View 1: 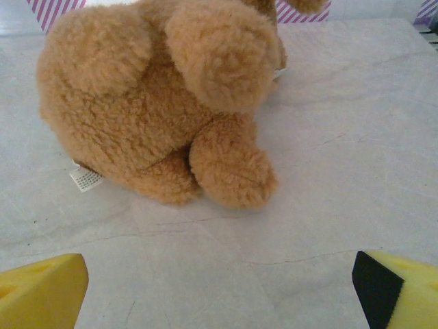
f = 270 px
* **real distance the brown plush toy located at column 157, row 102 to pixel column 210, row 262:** 103mm
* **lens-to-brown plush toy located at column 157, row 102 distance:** 154mm
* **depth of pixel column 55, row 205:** 206mm
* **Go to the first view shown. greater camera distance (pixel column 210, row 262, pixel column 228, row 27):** Pixel column 210, row 262
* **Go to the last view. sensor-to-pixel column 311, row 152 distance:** 223mm
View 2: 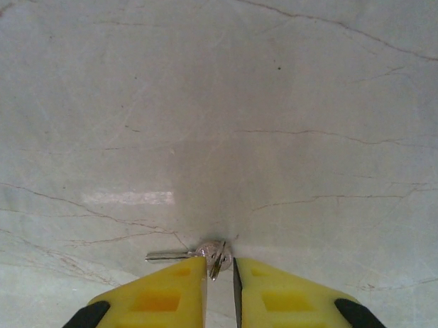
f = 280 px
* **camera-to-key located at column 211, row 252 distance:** 106mm
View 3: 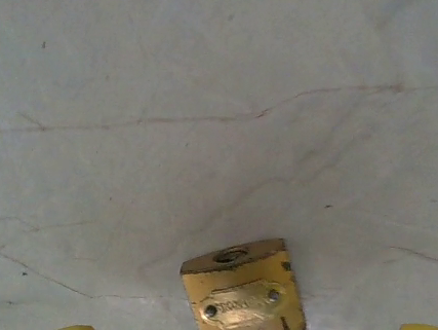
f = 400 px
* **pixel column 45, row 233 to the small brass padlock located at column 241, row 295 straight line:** 60mm
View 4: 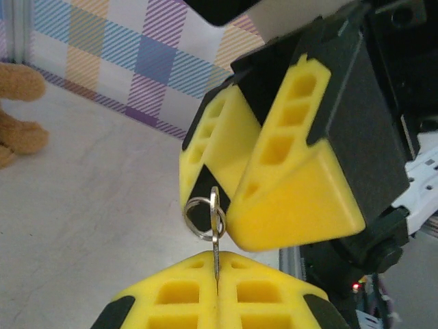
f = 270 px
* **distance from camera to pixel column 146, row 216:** 375mm
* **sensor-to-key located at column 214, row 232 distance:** 83mm
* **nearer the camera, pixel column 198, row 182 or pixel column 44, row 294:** Pixel column 198, row 182
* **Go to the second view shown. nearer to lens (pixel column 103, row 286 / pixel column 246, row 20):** Pixel column 246, row 20
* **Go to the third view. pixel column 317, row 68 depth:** 106mm
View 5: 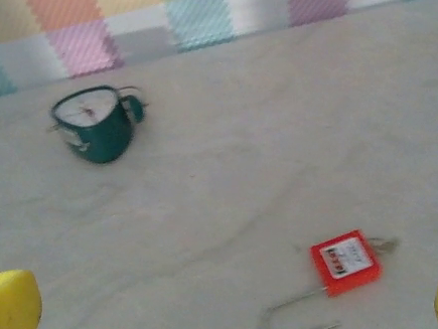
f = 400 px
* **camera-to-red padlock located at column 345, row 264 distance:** 314mm
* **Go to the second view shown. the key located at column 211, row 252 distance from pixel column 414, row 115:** 82mm
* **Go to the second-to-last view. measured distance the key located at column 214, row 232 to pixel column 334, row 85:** 55mm
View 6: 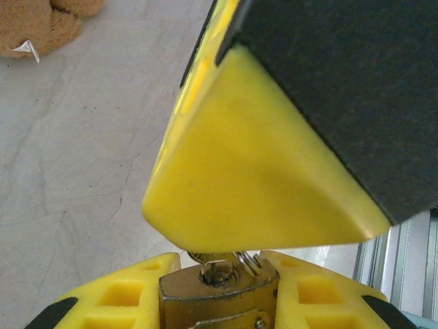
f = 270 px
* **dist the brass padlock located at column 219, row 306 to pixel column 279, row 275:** 19mm
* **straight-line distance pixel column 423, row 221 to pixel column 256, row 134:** 332mm
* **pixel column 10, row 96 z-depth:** 306mm
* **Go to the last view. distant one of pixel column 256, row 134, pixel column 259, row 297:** Pixel column 259, row 297
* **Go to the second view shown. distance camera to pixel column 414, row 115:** 84mm
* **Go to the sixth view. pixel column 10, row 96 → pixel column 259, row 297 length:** 364mm
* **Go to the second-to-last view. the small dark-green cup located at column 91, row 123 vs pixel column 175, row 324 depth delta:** 105mm
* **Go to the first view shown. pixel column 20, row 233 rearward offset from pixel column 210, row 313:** 42mm
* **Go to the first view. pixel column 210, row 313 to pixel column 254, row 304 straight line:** 26mm
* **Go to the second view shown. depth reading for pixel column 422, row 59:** 78mm
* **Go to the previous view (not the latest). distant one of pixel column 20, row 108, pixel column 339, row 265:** Pixel column 20, row 108
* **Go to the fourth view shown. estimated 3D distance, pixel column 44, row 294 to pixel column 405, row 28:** 320mm
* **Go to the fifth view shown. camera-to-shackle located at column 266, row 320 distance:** 321mm
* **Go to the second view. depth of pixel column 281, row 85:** 84mm
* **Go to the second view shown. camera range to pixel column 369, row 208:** 96mm
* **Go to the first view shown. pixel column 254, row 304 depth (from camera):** 152mm
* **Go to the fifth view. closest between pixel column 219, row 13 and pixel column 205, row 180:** Pixel column 205, row 180
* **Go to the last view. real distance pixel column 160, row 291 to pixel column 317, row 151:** 53mm
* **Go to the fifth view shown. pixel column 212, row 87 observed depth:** 525mm
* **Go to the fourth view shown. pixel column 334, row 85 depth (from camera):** 74mm
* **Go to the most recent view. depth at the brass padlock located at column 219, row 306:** 63mm
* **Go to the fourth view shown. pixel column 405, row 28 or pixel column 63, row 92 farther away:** Pixel column 63, row 92
